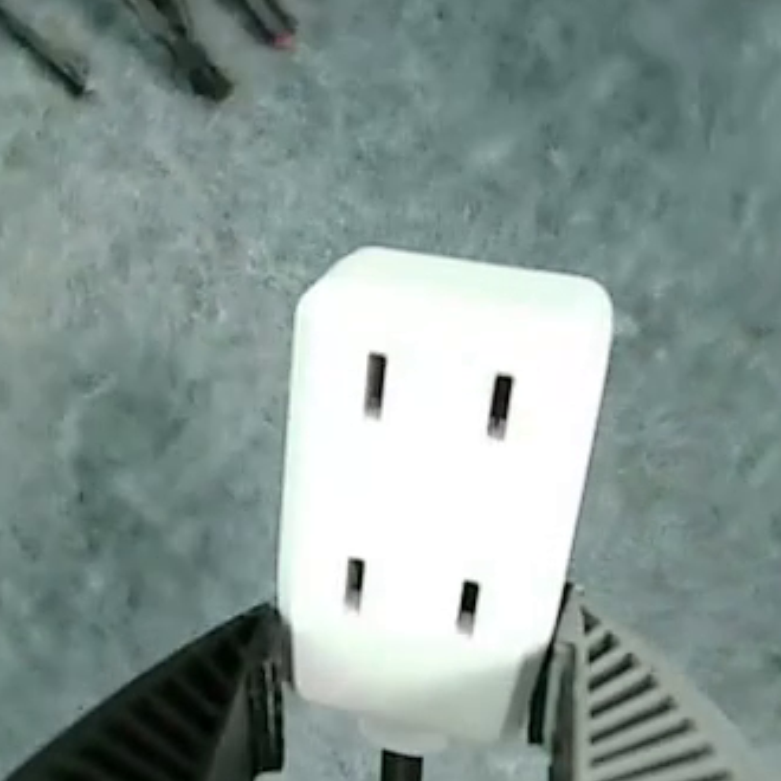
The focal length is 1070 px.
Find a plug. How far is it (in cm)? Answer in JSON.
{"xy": [446, 375], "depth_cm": 10.5}
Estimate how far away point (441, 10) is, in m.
0.184
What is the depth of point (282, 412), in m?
0.208
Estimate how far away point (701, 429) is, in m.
0.198
